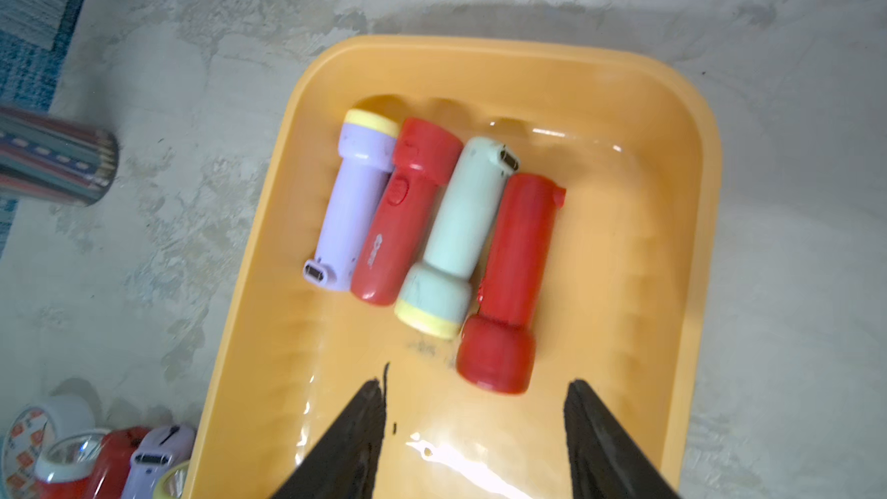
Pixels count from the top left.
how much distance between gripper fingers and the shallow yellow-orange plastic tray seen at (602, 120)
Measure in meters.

Looks like 0.179 m.

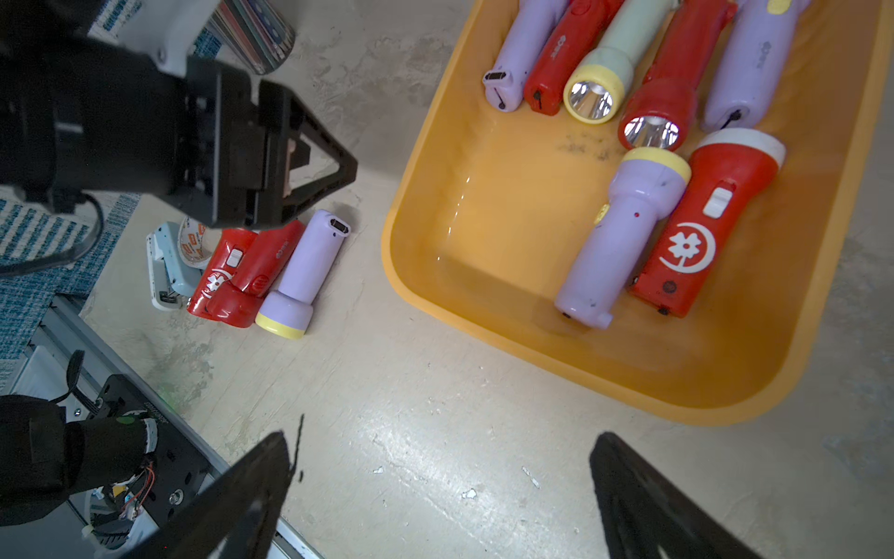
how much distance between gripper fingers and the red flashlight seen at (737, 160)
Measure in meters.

Looks like 0.255 m.

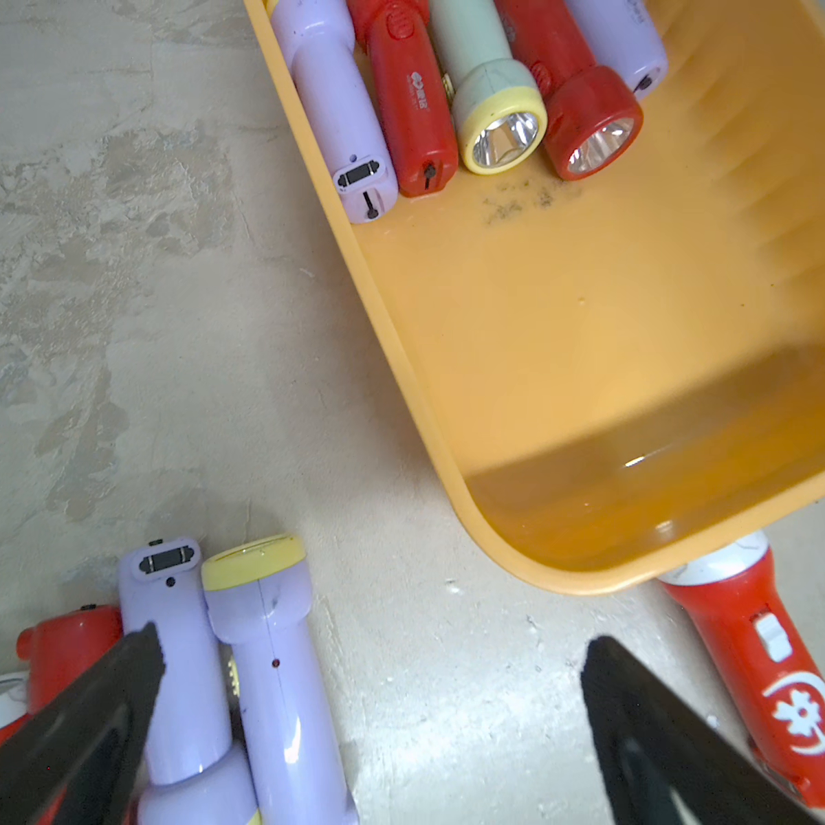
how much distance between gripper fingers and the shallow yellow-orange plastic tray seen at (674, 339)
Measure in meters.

Looks like 0.242 m.

